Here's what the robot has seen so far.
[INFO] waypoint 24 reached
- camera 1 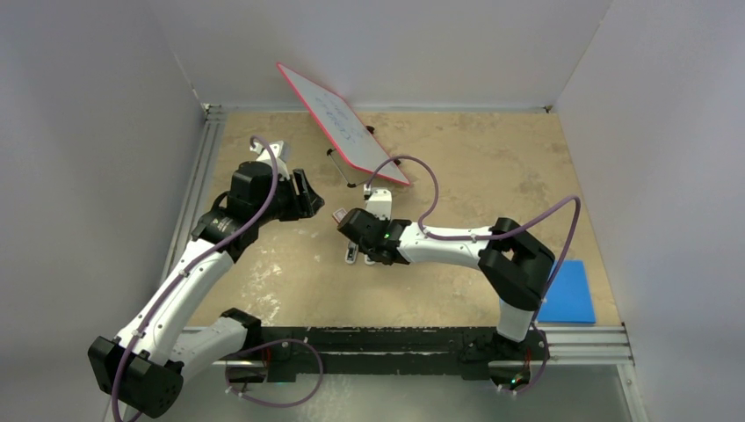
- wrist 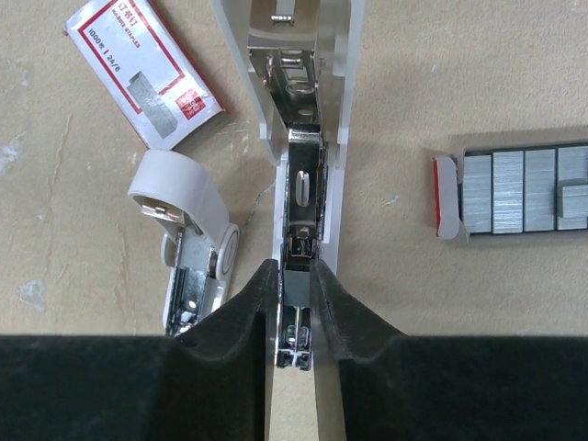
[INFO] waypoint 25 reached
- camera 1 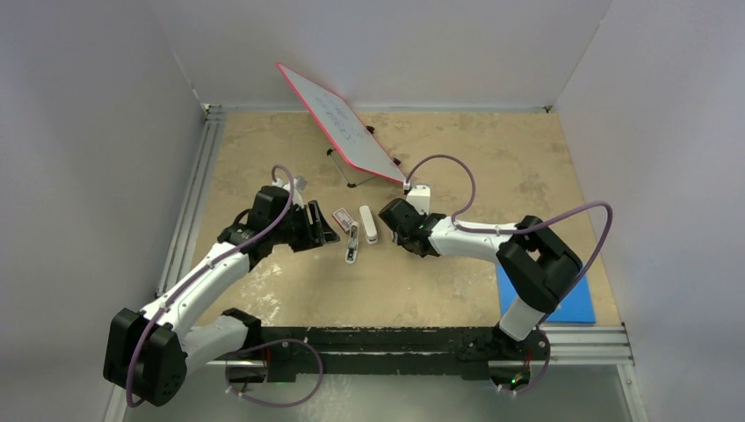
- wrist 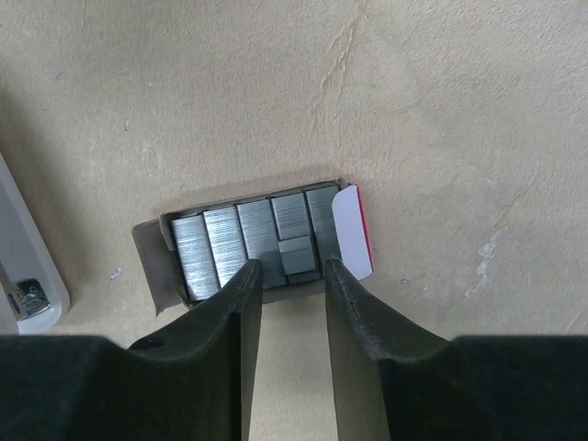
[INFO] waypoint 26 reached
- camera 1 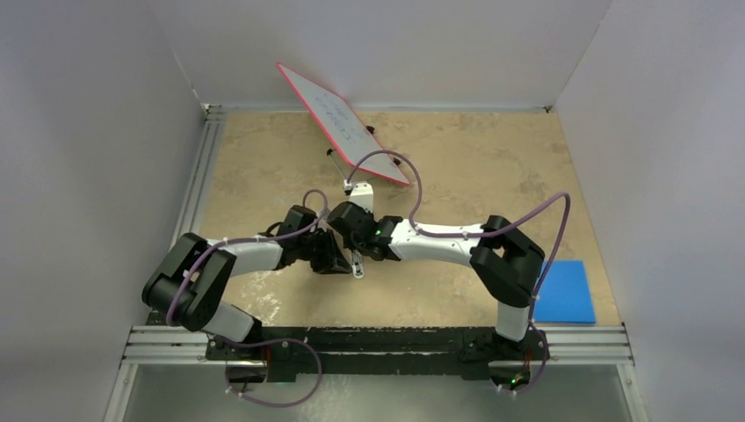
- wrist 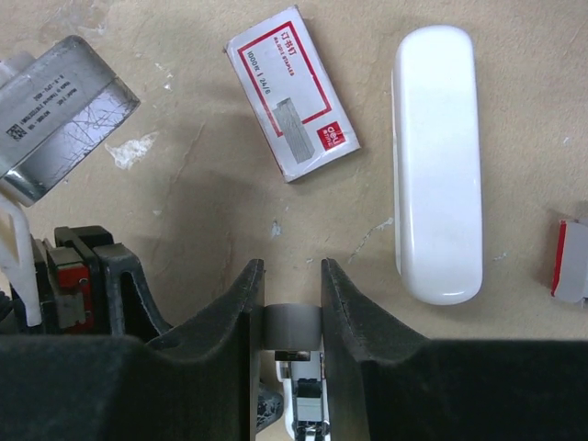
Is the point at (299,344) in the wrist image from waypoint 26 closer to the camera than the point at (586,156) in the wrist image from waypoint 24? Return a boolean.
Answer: True
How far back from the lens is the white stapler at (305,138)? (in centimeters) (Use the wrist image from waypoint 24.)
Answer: 13
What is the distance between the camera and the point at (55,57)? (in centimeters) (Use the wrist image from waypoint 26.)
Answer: 10
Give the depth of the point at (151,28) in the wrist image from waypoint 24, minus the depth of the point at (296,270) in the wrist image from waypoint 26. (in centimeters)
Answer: -4
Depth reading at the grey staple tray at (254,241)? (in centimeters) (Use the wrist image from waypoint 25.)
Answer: 15
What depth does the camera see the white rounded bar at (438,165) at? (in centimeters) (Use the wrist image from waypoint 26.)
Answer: 14
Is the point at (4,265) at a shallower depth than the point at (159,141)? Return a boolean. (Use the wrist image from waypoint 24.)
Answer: False
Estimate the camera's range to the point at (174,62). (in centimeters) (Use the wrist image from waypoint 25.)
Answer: 15
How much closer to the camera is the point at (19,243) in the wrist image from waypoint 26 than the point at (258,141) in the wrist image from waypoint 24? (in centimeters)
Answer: 8
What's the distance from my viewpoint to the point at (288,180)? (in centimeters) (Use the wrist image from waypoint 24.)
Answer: 14
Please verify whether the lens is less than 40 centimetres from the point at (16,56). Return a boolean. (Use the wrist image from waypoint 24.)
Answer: True
